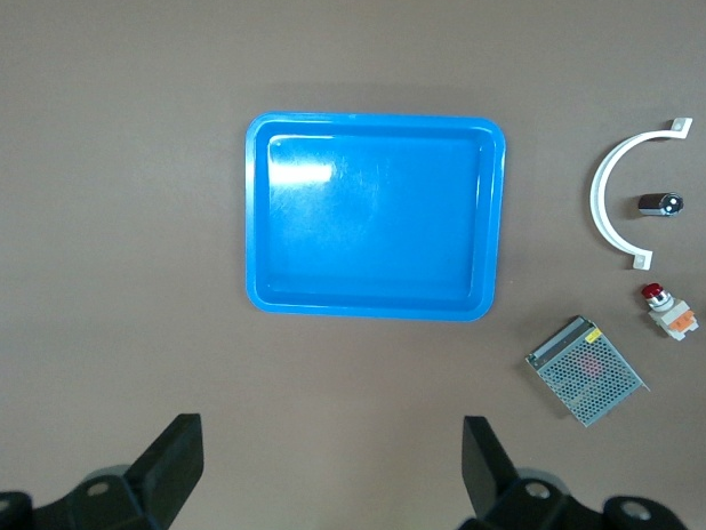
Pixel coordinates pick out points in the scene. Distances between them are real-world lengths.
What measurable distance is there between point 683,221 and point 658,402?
0.261m

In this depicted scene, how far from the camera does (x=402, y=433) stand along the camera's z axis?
0.649m

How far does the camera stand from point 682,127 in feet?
1.788

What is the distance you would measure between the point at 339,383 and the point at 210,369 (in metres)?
0.191

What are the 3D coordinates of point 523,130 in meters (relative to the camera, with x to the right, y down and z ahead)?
(0.225, -0.177, 0.582)

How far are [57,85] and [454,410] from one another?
714 mm

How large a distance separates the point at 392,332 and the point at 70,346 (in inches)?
18.81

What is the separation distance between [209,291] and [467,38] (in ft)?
1.599

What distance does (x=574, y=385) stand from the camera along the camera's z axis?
58.4 cm

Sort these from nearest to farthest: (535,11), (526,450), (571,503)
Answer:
(571,503) → (535,11) → (526,450)

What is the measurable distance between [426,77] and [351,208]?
197 millimetres

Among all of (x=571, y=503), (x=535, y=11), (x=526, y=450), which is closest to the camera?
(x=571, y=503)

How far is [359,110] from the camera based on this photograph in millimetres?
589

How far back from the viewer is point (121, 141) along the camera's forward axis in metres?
0.611

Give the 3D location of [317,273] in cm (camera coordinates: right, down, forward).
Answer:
(-5.0, 1.2, 62.2)

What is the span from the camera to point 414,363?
0.633 m

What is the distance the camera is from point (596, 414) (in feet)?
1.927

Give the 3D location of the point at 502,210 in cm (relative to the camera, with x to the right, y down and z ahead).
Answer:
(20.2, -7.3, 59.7)

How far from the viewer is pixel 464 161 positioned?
1.940 ft

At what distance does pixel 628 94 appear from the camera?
0.568 metres

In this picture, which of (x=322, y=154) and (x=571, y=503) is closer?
(x=571, y=503)

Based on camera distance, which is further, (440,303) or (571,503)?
(440,303)
